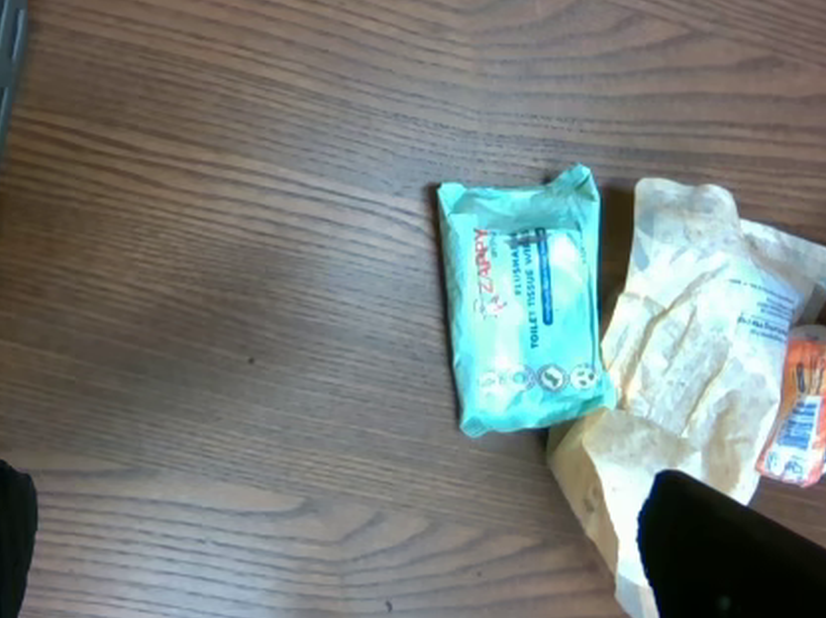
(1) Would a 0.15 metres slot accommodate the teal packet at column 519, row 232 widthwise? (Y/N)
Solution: Y
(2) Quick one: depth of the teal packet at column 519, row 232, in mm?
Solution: Its depth is about 306 millimetres.
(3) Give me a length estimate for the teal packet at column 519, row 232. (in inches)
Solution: 4.7 inches end to end.
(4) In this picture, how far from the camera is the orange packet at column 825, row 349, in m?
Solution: That's 0.307 metres.
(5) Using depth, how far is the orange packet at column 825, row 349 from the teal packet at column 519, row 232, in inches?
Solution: Roughly 6.2 inches in a straight line.
